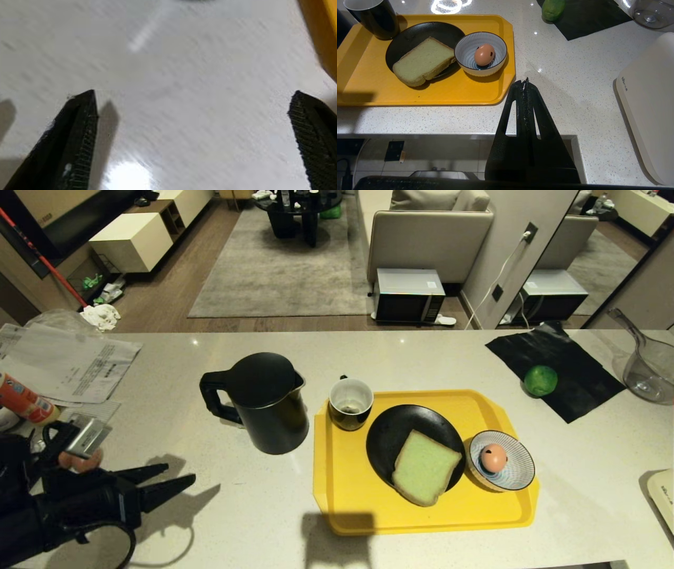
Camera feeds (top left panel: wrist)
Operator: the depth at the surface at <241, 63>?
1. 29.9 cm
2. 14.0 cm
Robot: 1
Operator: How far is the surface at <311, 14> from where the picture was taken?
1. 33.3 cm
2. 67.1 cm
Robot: 1
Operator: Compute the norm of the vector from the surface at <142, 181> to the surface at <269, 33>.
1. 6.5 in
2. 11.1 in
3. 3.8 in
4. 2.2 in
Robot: 1
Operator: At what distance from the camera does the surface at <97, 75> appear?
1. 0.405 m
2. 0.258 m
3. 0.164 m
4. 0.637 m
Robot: 2
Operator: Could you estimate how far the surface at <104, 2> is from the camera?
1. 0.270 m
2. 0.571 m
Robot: 1
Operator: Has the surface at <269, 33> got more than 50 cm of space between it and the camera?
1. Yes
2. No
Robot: 2
